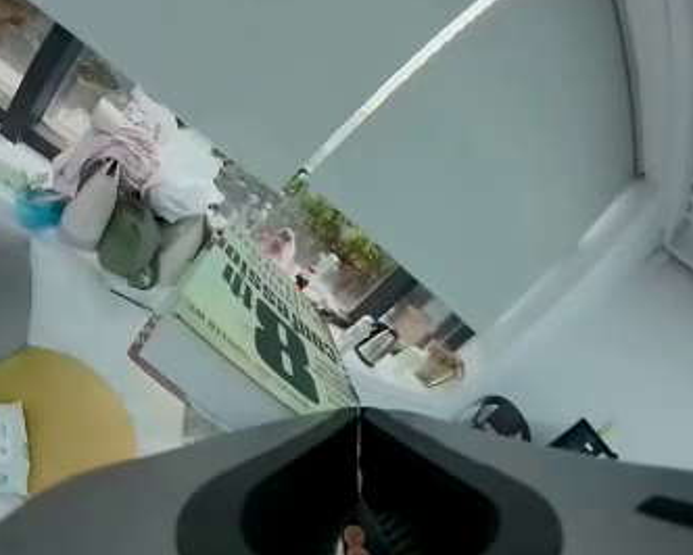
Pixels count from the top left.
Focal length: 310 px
* **the point at (303, 238) camera distance (centimetres):** 170.6
* **the point at (364, 284) observed depth (centimetres):** 176.9
* **the point at (353, 17) distance to camera (centimetres):** 77.2
* **the point at (383, 53) distance to camera (centimetres):** 86.5
* **camera depth of the point at (347, 124) (centimetres):** 97.3
* **the point at (126, 209) camera depth (centimetres):** 74.6
